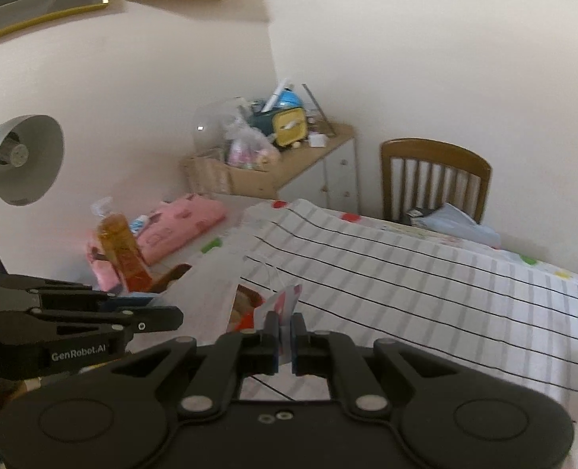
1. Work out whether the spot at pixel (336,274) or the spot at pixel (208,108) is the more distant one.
The spot at pixel (208,108).
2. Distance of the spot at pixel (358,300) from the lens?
17.0 in.
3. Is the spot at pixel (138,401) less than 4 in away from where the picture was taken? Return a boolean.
True
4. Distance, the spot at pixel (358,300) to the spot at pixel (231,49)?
41.0 in.
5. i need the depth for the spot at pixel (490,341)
12.4 in.
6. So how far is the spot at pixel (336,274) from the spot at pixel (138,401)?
17.9 in.
